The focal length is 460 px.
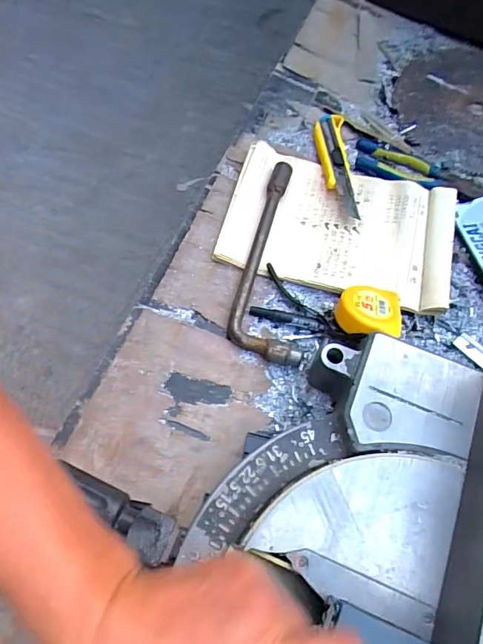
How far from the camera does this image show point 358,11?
0.731 metres

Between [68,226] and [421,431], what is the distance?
1.240 meters

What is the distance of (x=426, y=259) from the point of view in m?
0.542

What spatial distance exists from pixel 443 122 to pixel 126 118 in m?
1.125

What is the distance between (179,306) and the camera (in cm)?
51.2

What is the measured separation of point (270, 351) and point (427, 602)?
0.820 ft

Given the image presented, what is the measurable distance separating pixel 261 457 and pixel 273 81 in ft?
1.720

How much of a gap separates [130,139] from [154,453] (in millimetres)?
1294

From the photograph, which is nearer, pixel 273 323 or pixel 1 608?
pixel 1 608

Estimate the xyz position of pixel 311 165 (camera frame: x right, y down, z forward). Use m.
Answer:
(0.091, -0.204, 0.594)

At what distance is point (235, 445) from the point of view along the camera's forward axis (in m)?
0.451

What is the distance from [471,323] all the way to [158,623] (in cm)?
45.4

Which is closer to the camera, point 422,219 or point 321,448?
point 321,448

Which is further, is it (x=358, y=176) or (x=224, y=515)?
(x=358, y=176)

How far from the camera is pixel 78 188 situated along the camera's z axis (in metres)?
1.390

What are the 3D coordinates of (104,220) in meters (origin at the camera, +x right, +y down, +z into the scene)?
(-0.412, -0.307, 1.375)

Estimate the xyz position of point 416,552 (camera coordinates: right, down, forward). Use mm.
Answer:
(135, 178, 351)

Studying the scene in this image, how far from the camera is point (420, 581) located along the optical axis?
34.3cm

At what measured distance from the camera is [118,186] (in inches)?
55.08

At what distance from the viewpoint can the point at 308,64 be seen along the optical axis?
672 mm

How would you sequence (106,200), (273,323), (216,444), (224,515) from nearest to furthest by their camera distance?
(224,515) → (216,444) → (273,323) → (106,200)

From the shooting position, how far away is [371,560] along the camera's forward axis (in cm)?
34.8

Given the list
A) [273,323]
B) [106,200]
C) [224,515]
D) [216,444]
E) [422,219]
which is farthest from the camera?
[106,200]
